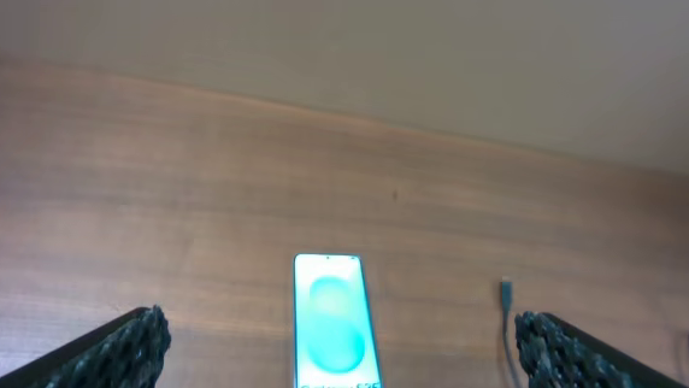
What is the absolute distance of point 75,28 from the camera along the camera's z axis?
0.528 metres

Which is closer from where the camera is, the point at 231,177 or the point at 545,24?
the point at 231,177

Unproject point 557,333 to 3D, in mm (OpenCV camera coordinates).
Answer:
(48, 32, 87)

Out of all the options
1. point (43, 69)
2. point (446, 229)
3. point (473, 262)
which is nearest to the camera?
point (473, 262)

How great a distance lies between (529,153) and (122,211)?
24.01 inches

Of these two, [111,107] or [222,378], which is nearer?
[222,378]

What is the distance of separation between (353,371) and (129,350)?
0.868 ft

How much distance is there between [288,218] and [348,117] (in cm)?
24.7

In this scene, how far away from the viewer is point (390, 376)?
0.328 meters

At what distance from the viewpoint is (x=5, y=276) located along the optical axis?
32.3cm

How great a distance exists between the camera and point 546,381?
9.2 cm

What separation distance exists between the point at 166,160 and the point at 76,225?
0.405 feet

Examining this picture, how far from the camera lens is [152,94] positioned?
0.556 meters

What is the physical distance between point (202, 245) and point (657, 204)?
2.291 feet

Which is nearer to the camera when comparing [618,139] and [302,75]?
[302,75]

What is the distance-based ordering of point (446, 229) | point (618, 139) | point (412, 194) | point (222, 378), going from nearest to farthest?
point (222, 378) → point (446, 229) → point (412, 194) → point (618, 139)

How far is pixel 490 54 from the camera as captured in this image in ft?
1.850

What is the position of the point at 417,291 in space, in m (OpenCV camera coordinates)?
(0.075, 0.099, 0.400)

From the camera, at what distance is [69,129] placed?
46.8 cm

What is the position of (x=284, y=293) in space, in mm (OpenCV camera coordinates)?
(-55, 93, 366)

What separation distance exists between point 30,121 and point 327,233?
0.380 m

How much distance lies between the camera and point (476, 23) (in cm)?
53.3

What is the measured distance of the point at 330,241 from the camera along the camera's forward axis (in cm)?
42.5
